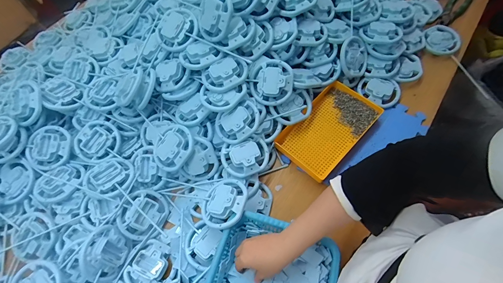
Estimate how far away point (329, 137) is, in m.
0.65
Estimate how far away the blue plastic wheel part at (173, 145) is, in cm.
59.6
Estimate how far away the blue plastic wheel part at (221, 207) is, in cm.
53.8
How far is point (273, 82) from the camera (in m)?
0.60
